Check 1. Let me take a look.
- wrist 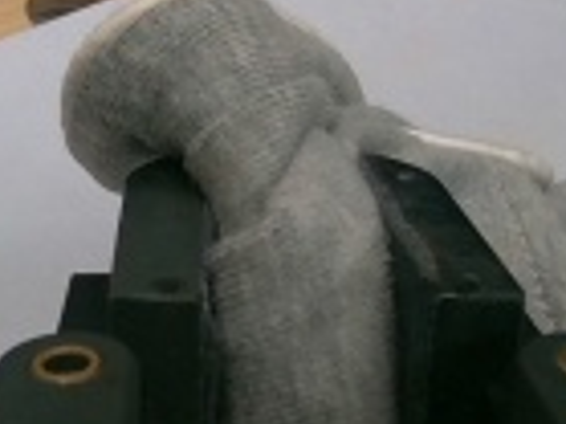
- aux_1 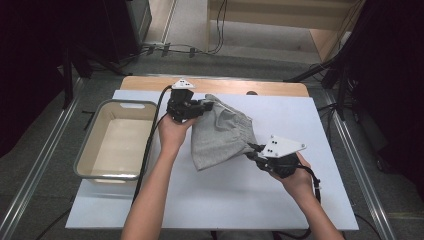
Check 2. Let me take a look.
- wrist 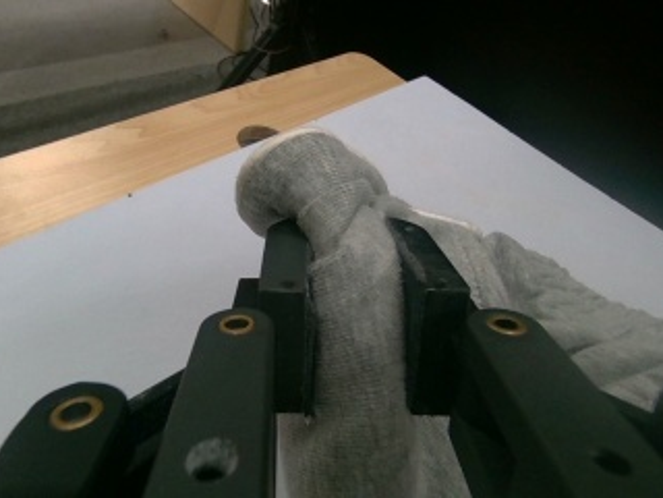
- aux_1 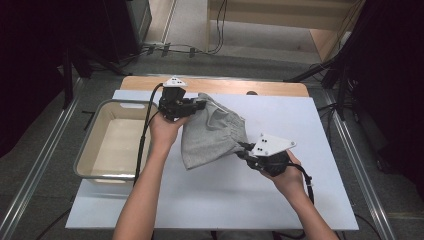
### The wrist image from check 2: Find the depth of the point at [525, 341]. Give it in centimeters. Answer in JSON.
{"value_cm": 7.2}

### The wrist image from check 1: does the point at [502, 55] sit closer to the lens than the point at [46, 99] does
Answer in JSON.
{"value": false}

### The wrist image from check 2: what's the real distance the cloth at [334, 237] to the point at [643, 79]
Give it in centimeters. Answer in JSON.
{"value_cm": 90.0}

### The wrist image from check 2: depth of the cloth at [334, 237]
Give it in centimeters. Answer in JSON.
{"value_cm": 9.4}

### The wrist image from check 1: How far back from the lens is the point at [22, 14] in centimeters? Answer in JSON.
{"value_cm": 39.6}

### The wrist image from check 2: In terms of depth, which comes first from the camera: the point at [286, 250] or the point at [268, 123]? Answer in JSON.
{"value": "point at [286, 250]"}

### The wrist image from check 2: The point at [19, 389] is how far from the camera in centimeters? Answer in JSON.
{"value_cm": 21.7}

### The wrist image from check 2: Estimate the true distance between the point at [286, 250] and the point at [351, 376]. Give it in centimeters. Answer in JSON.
{"value_cm": 2.8}

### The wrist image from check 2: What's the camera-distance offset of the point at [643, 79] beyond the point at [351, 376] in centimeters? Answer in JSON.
{"value_cm": 69.5}

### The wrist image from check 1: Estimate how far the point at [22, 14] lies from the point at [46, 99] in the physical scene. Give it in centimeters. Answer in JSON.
{"value_cm": 8.3}

